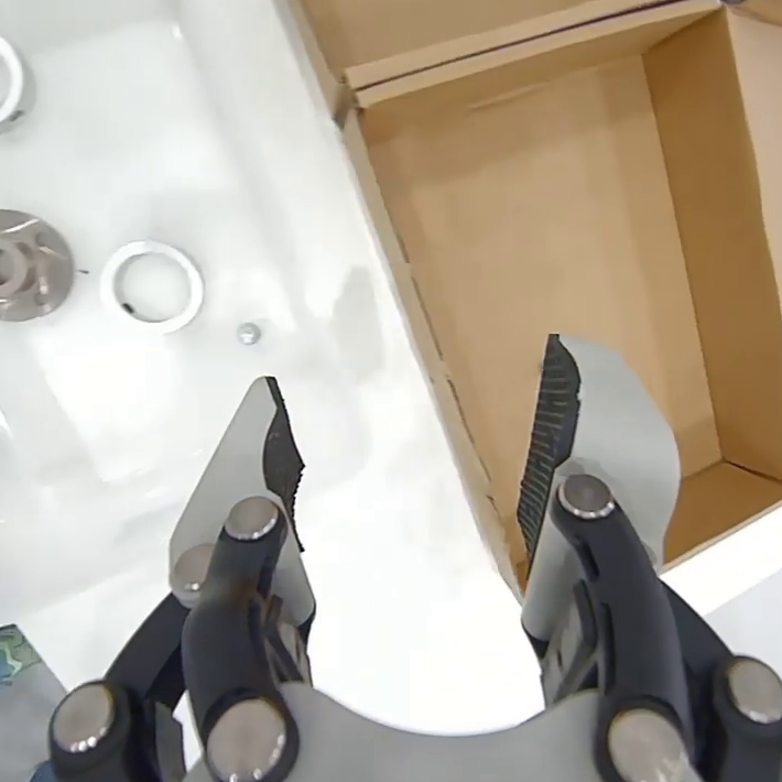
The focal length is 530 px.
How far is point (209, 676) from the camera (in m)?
0.07
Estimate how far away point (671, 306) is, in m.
0.38
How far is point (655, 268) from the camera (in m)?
0.37
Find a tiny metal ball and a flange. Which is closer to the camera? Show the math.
Tiny metal ball: pixel (250, 332), depth ~ 30.6 cm
Flange: pixel (11, 267), depth ~ 25.3 cm
Depths: 25.3 < 30.6
Answer: flange
